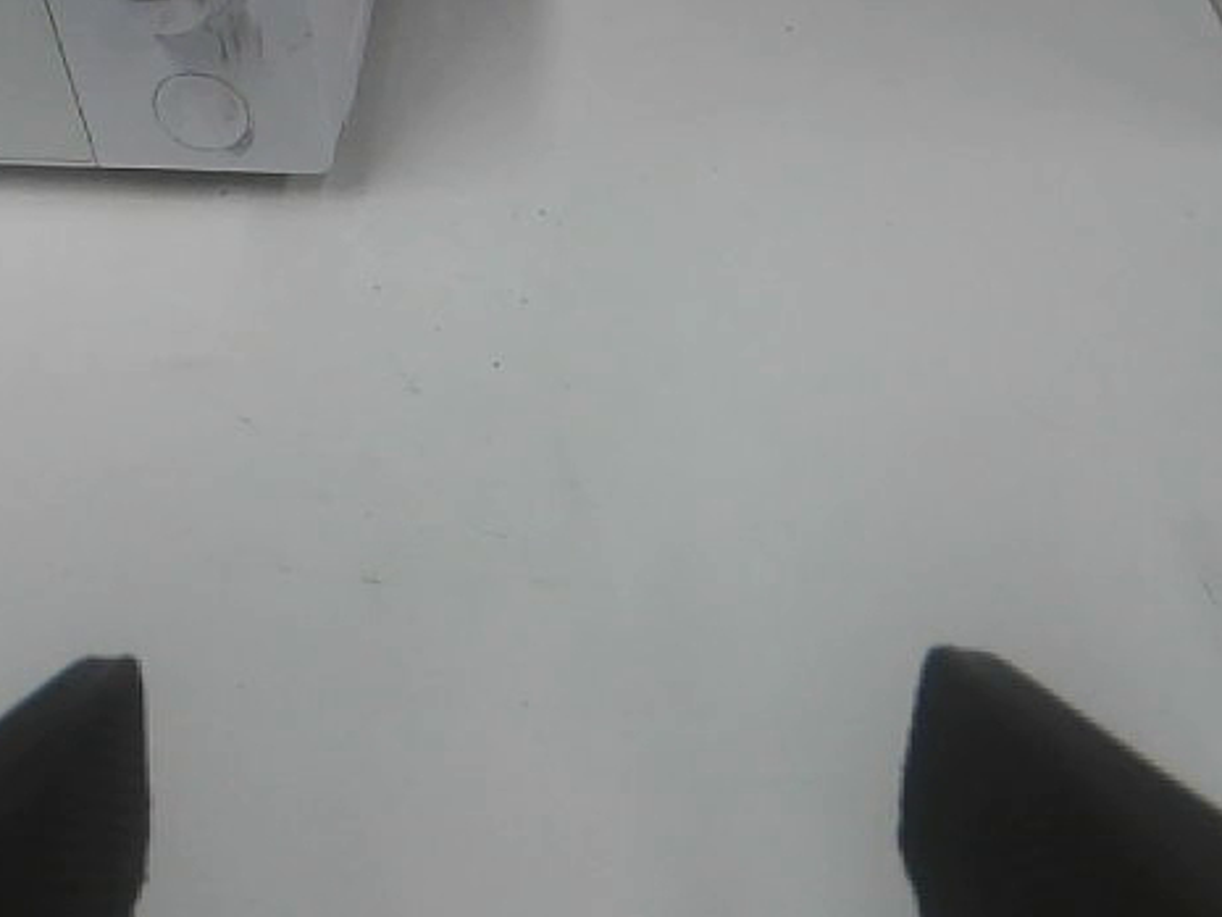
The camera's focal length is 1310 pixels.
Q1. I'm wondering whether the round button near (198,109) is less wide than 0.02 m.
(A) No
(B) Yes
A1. (A)

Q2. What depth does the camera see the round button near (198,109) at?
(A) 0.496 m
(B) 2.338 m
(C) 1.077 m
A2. (A)

